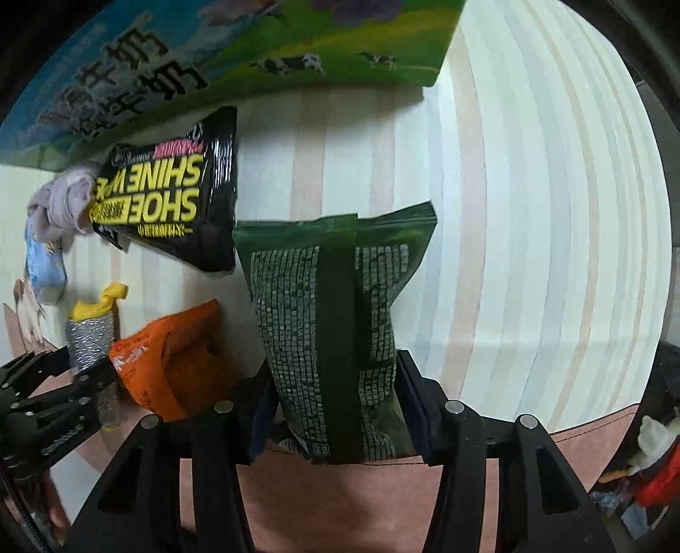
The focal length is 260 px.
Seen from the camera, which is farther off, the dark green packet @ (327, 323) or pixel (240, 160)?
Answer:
Pixel (240, 160).
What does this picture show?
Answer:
It shows a wrist camera's view of a table with a pale striped cloth, where black gripper jaws sit around a green packet near an orange packet, a black shoe wipe packet, a rolled grey cloth, a silver item with a yellow top and a colourful box with cows on it, with another black gripper at the left.
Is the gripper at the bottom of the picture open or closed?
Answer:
It is at least partly open, with its two jaws apart on either side of a packet.
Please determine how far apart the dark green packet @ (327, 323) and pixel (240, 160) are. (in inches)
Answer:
3.5 inches.
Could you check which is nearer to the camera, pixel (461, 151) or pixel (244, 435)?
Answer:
Pixel (244, 435).
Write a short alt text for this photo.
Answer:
A robot gripper's black jaws on either side of a green packet on a striped cloth, with other small items and a milk box nearby.
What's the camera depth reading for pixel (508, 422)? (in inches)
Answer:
2.5 inches.
